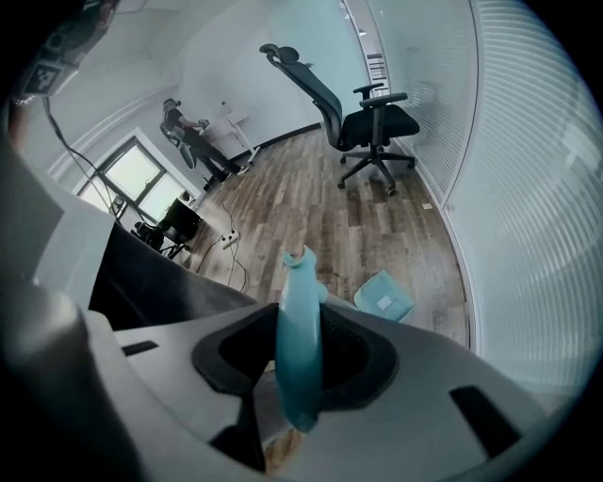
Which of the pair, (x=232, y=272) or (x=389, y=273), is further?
(x=232, y=272)

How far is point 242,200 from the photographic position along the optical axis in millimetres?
1710

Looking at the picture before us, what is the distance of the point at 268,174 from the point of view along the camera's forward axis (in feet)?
6.022

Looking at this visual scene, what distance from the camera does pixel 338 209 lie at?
1045mm

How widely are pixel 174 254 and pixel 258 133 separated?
2.586m

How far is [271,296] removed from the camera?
87.8 centimetres

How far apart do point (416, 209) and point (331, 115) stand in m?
0.807

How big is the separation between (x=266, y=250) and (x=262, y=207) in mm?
558

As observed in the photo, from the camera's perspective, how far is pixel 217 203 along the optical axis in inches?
79.84

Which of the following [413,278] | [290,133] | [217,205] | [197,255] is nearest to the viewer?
[413,278]

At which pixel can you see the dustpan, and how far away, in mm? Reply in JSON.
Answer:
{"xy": [382, 297], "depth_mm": 618}

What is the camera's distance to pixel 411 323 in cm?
50.4

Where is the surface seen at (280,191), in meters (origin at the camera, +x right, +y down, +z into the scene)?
(-0.217, -0.489, 1.485)

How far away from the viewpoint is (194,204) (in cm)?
237.4

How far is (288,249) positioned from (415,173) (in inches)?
47.68

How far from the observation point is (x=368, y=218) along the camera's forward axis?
2.937 feet

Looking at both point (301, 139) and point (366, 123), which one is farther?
point (301, 139)

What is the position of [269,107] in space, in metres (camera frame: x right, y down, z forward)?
(-0.530, -2.254, 1.934)
